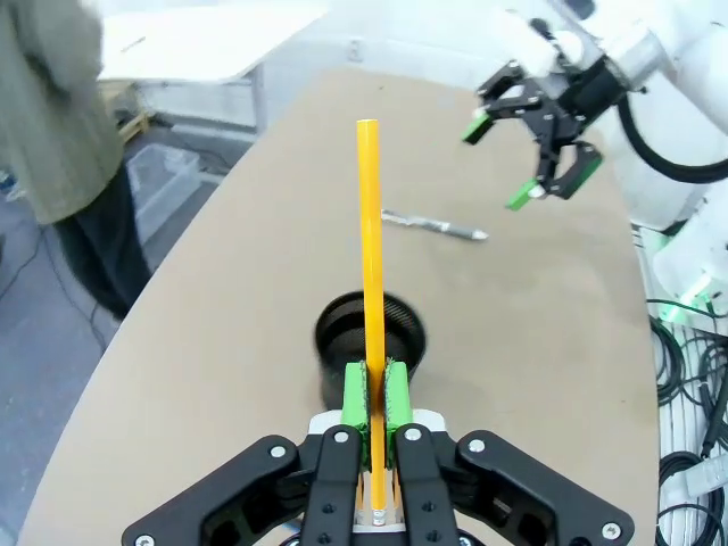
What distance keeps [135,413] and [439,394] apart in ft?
0.953

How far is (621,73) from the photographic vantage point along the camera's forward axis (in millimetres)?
264

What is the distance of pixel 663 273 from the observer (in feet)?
2.029

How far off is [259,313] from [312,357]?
0.075 m

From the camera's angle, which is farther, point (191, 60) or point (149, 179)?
point (149, 179)

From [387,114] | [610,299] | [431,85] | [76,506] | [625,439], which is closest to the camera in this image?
[76,506]

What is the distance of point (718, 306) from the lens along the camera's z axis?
553mm

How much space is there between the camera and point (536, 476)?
0.268 feet

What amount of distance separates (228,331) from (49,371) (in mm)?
1430

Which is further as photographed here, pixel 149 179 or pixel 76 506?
pixel 149 179

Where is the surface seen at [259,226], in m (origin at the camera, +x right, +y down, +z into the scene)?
(-0.125, -0.062, 0.486)

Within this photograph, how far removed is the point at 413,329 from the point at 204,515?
0.246 metres

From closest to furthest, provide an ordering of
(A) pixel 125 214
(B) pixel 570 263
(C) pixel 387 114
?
(B) pixel 570 263
(C) pixel 387 114
(A) pixel 125 214

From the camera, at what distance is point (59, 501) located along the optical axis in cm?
27.2

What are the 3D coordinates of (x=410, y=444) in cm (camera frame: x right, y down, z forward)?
(1.2, 4.2, 9.8)

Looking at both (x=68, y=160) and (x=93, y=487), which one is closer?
(x=93, y=487)

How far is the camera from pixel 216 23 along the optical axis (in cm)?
98.9

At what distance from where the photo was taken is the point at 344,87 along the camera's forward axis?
27.87 inches

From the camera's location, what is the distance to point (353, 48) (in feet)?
5.038

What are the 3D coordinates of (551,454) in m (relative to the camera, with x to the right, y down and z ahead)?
(0.174, 0.163, 0.330)

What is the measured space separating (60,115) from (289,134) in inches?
19.37

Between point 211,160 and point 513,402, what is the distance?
6.107 feet

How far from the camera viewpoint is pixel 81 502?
0.908ft
